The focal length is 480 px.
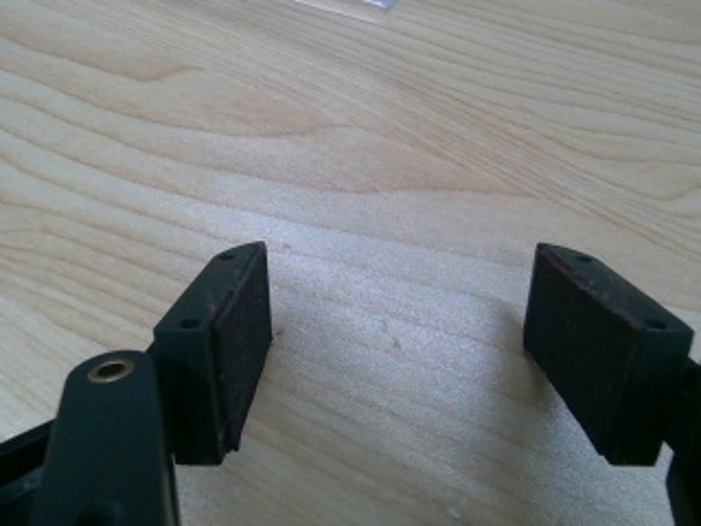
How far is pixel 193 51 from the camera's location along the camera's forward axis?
0.514 feet

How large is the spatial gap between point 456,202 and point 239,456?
81mm

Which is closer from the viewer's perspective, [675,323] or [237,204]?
[675,323]

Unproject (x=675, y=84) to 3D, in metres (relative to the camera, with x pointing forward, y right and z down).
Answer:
(0.147, 0.103, -0.057)

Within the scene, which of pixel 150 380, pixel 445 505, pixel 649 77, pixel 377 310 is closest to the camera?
pixel 150 380

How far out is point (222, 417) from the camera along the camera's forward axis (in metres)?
0.07

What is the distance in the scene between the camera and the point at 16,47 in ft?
0.52

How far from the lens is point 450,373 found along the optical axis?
104 mm

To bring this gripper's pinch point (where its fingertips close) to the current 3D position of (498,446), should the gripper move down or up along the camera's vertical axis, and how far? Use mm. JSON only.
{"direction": "down", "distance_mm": 31}

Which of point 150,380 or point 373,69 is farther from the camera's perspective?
point 373,69

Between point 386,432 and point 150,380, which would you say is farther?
point 386,432

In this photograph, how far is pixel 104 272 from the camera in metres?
0.12

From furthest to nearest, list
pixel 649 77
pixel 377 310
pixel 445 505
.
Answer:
pixel 649 77, pixel 377 310, pixel 445 505

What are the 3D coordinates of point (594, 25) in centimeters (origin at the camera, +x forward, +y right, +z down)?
(16.2, 8.4, -8.2)

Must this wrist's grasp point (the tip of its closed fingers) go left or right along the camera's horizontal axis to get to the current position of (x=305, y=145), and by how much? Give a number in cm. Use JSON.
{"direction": "left", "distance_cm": 2.4}

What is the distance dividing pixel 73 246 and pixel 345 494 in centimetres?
9.0

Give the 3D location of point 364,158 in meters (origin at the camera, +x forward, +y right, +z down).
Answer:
(0.134, 0.004, -0.029)

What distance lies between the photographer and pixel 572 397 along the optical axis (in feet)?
0.26

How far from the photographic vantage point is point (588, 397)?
0.07 meters

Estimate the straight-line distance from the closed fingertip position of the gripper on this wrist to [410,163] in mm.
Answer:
41

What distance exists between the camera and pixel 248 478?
9.5 cm

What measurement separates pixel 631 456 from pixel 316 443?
0.06 metres

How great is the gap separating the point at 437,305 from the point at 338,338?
0.080 ft

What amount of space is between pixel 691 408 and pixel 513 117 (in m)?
0.10

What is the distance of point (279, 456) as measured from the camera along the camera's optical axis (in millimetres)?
97

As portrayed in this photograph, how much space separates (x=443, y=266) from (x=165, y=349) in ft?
0.24

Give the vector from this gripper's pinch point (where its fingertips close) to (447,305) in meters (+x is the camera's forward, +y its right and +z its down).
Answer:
(0.000, 0.012, 0.004)
